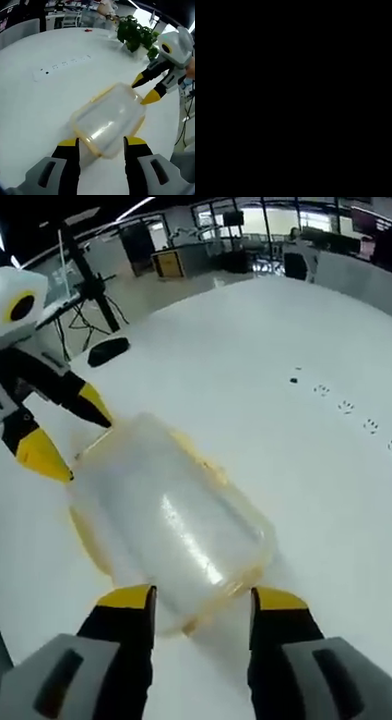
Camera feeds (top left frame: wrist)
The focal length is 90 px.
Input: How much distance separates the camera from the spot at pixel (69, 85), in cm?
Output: About 25.8 centimetres.
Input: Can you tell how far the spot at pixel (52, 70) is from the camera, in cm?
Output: The spot at pixel (52, 70) sits about 27.2 centimetres away.
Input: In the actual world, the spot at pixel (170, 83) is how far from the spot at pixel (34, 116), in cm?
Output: Around 32.7 centimetres.
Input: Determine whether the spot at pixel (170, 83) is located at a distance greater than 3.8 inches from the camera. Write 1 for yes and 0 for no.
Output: 1
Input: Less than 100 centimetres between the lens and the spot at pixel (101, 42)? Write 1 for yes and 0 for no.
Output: 1
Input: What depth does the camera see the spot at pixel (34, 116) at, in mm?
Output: About 179 millimetres from the camera.
